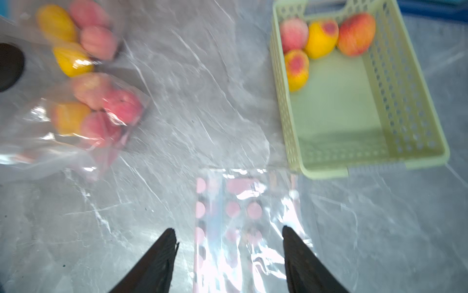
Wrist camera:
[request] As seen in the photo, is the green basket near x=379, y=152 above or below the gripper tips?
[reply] above
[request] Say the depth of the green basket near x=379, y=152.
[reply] 31.1 centimeters
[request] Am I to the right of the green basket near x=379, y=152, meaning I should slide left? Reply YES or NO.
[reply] NO
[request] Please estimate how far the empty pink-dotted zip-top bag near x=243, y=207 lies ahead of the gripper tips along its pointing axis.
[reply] 16.2 centimeters
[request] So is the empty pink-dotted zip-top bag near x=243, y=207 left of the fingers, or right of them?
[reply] right
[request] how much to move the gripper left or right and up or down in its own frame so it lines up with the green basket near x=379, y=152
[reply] 28.5 centimeters right; 6.6 centimeters down
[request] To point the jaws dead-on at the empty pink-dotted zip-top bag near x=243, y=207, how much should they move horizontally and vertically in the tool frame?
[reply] 2.5 centimeters right; 15.0 centimeters down
